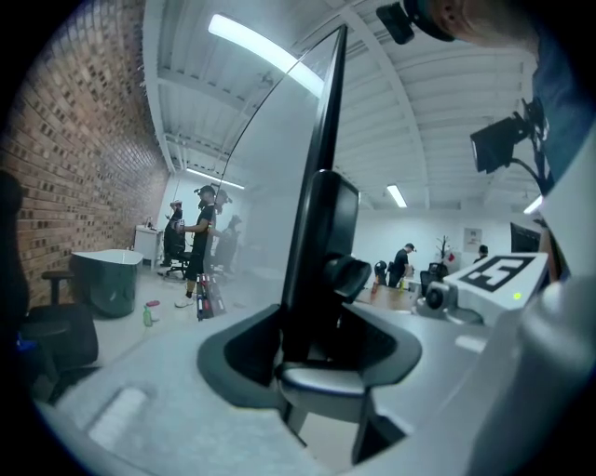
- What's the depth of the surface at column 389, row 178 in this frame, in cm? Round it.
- 224 cm.
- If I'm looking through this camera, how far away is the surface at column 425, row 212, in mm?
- 2588 mm.
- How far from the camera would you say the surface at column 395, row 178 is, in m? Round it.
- 2.18 m.
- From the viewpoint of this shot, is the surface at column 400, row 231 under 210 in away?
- Yep.
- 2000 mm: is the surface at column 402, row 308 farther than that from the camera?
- Nope.
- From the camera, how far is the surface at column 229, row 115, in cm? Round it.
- 142 cm.
